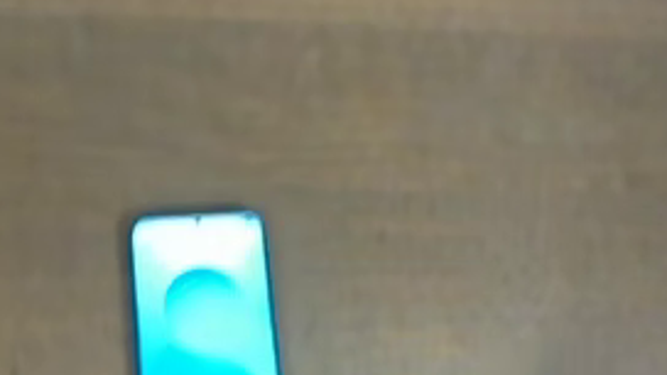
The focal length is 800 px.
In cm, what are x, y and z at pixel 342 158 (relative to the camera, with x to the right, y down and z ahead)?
(0.3, -1.8, 48.3)

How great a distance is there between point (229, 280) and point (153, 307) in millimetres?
44

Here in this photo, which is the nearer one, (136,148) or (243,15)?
(136,148)

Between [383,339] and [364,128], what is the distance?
12.4 cm

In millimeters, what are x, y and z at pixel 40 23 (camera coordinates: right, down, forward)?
(-170, -96, 440)

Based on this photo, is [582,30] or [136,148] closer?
[136,148]

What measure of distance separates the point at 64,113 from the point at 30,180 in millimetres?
43

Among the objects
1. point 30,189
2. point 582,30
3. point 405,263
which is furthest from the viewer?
point 582,30

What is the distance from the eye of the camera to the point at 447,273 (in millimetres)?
488

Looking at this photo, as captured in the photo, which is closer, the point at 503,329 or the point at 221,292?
the point at 221,292

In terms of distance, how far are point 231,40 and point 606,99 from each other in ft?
0.816

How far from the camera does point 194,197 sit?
44.7 cm

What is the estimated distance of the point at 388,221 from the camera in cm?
48.4

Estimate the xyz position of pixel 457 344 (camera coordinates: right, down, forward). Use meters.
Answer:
(0.067, 0.089, 0.479)

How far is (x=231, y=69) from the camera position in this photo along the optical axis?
0.474 m

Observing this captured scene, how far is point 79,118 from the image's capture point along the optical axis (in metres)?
0.435

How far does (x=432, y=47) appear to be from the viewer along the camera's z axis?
52.4cm

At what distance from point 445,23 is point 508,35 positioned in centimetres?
4.4

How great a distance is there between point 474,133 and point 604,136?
0.089m

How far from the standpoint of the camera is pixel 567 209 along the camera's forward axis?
0.526 m

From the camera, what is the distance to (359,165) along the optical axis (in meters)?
0.486

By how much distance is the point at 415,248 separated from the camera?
1.590 ft

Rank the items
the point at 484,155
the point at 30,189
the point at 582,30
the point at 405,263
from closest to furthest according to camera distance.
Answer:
1. the point at 30,189
2. the point at 405,263
3. the point at 484,155
4. the point at 582,30
